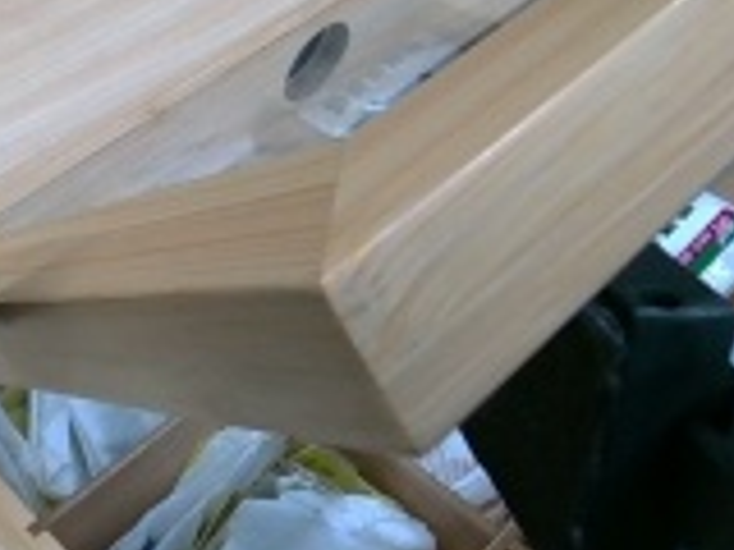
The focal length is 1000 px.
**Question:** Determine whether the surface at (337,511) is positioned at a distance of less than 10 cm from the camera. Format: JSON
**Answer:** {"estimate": false}

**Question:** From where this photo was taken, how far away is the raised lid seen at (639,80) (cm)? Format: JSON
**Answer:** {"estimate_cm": 8}

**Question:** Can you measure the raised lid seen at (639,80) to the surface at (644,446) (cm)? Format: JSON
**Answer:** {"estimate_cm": 3}

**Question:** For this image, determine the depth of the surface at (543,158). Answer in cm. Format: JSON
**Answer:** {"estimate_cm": 8}

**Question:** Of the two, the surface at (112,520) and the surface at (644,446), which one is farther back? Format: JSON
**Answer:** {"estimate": "surface at (112,520)"}

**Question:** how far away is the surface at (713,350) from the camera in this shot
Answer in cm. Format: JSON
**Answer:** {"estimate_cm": 9}

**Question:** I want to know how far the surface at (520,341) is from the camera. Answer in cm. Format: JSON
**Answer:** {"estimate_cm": 8}

